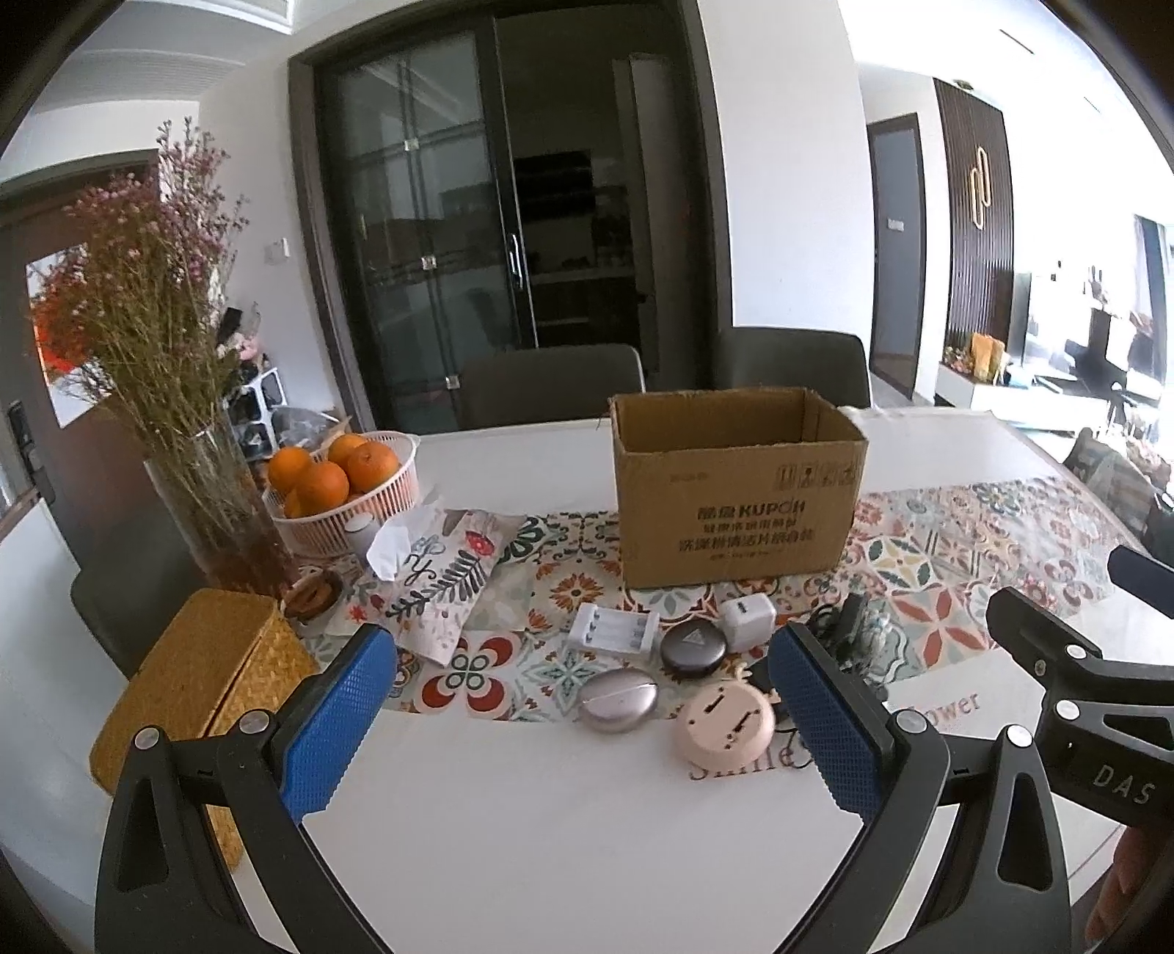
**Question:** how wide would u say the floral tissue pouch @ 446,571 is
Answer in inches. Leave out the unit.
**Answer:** 3.1

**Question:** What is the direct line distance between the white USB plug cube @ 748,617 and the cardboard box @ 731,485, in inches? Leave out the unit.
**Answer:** 4.3

